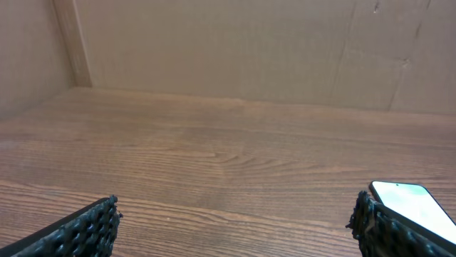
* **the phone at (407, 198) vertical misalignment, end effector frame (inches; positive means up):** -5.9
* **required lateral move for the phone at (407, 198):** right
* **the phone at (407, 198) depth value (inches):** 12.3
